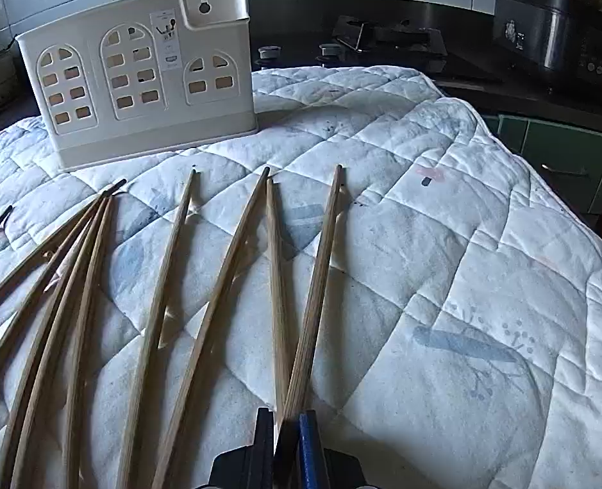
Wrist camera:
- How far into the scene is the quilt at [507, 272], counting from the camera?
[A] 20.3 cm
[B] 3.7 cm
[C] 11.6 cm
[D] 6.6 cm
- [A]
- does the camera sit more than 24 cm from the surface at [414, 420]
[A] No
[B] Yes
- [A]
- Please give distance of the quilt at [507, 272] from the surface at [133, 452].
[A] 8.2 cm
[B] 20.8 cm
[C] 13.1 cm
[D] 5.1 cm
- [B]
- distance camera the surface at [133, 452]
[A] 6.2 cm
[B] 12.3 cm
- [B]
- How far apart, point to point, are the surface at [414, 420] and the surface at [452, 331]?
[A] 3.2 cm
[B] 5.1 cm
- [B]
- Distance between the surface at [31, 416] and the surface at [390, 361] please
[A] 15.9 cm
[B] 9.1 cm
[C] 5.2 cm
- [A]
